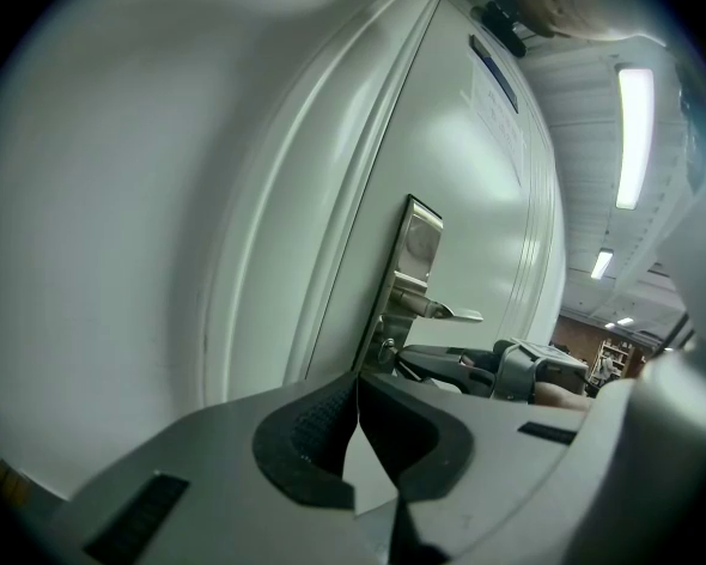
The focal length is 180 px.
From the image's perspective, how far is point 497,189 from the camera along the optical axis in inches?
12.43

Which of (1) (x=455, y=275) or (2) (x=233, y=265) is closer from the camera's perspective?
(2) (x=233, y=265)

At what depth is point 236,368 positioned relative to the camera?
5.61 inches

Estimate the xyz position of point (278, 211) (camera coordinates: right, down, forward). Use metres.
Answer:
(-0.061, -0.058, 0.136)

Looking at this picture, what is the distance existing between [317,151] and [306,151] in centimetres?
1.1

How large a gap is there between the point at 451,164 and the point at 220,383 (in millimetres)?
415

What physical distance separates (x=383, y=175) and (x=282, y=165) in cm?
11.8

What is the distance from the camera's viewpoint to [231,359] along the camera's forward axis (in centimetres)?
13.9

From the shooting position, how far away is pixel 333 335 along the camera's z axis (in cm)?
20.5

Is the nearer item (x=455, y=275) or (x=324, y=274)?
(x=324, y=274)

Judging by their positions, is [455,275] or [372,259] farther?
[455,275]

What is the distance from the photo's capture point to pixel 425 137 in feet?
0.68

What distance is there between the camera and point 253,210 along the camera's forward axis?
12.3 centimetres

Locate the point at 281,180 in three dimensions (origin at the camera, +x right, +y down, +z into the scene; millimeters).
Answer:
(-57, -83, 129)

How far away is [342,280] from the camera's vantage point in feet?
0.65

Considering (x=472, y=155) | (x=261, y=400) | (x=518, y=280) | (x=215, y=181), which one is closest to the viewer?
(x=261, y=400)

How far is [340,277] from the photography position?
19.5 centimetres

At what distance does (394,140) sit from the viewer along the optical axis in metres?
0.19

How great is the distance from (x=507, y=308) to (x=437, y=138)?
531 millimetres

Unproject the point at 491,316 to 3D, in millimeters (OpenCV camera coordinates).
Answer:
(366, 90, 407)

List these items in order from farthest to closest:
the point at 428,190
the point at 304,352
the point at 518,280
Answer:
the point at 518,280 > the point at 428,190 > the point at 304,352

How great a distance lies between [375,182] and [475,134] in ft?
0.94

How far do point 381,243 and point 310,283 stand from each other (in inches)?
3.74
